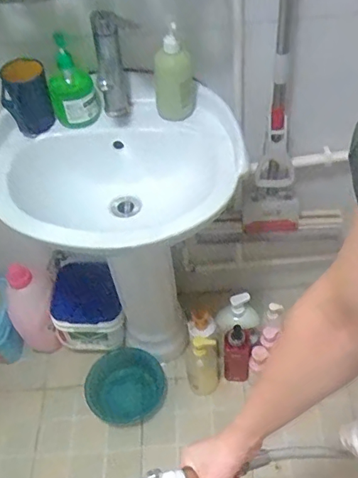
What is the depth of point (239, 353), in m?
1.33
